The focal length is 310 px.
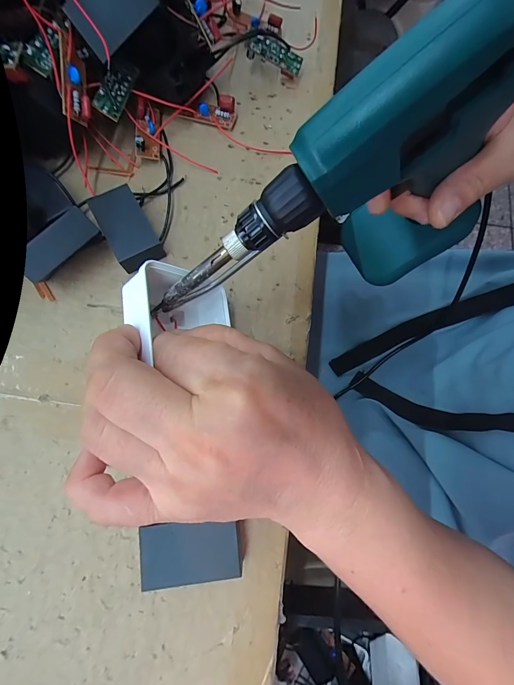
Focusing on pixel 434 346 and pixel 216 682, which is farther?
pixel 434 346

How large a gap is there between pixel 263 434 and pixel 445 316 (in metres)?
0.35

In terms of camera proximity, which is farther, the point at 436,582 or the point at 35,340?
the point at 35,340

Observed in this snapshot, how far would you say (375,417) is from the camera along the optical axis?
38.6 centimetres

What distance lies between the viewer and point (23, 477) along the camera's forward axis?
0.18 m

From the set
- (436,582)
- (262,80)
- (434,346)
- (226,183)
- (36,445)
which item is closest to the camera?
(436,582)

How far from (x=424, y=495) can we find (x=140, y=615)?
0.29 meters

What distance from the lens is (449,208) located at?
0.525 ft

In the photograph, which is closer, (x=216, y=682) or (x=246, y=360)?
(x=246, y=360)

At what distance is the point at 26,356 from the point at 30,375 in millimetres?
13

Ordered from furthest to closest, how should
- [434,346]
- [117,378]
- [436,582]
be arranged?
[434,346]
[436,582]
[117,378]

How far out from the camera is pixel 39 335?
19.5cm

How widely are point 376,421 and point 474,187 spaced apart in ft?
0.93

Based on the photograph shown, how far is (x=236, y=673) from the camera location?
155 millimetres

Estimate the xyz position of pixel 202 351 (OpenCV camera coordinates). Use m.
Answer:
(-0.020, 0.003, 0.116)

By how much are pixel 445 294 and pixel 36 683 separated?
46.6cm

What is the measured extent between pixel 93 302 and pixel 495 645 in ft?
0.91

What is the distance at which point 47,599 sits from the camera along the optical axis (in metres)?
0.16

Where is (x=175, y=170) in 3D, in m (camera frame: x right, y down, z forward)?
(-0.059, -0.124, 0.225)

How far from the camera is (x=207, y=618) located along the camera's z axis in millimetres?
161

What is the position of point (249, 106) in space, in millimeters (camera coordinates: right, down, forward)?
(-6, -185, 244)

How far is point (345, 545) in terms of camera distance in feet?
0.45

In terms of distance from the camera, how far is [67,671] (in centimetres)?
15.5
